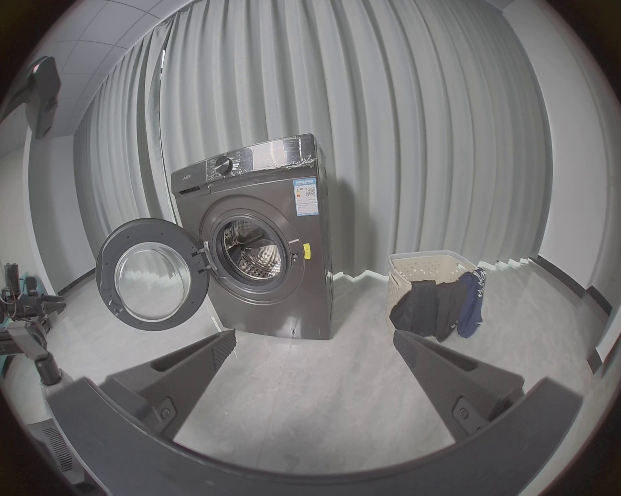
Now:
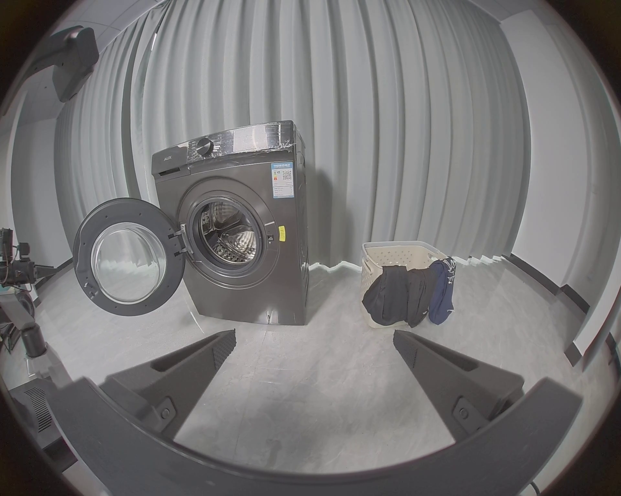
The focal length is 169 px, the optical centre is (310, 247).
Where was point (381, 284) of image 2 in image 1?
[410, 299]
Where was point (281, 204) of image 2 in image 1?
[305, 221]
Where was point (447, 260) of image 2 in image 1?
[477, 271]
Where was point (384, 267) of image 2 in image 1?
[413, 283]
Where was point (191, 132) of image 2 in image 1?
[208, 147]
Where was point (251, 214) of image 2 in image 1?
[274, 231]
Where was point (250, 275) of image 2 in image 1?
[275, 291]
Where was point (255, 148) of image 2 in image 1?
[275, 165]
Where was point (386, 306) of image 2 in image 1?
[414, 322]
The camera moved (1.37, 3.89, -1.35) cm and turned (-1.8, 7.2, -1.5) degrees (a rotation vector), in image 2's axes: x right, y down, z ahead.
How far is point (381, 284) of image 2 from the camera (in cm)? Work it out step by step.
Same point in image 1: (410, 299)
Lens distortion: too large to triangulate
Depth ≈ 57.9 cm
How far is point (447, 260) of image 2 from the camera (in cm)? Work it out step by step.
Same point in image 1: (477, 271)
Lens distortion: too large to triangulate
Depth ≈ 57.4 cm
